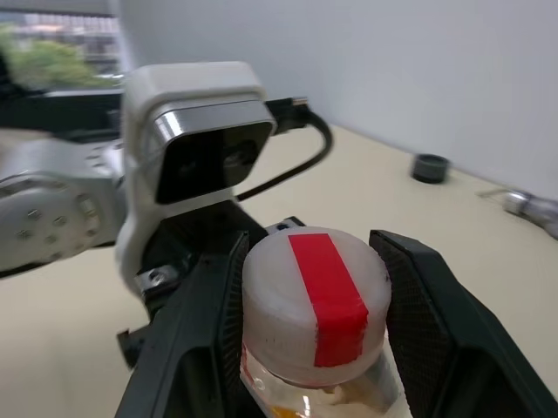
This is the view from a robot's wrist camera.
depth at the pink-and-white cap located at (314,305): 8 centimeters
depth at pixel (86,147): 20 centimeters
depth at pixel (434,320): 6 centimeters
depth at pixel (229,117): 12 centimeters
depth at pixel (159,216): 15 centimeters
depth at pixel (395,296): 8 centimeters
